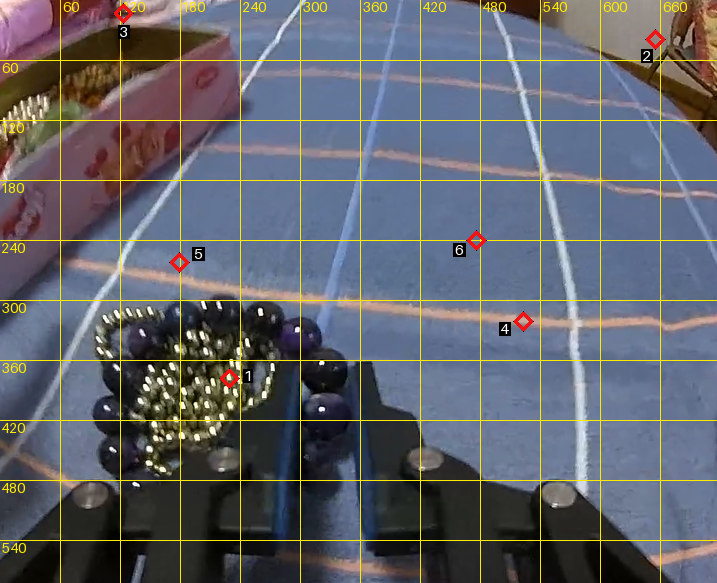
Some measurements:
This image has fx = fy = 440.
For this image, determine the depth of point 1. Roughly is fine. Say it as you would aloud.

Thirteen centimetres

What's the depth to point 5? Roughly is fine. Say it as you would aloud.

Seventeen centimetres

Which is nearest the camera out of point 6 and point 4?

Point 4

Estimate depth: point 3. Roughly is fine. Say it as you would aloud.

Eighty-one centimetres

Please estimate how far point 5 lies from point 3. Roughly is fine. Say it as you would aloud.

One hundred six centimetres

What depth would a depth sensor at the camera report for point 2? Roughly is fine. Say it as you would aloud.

One hundred forty-three centimetres

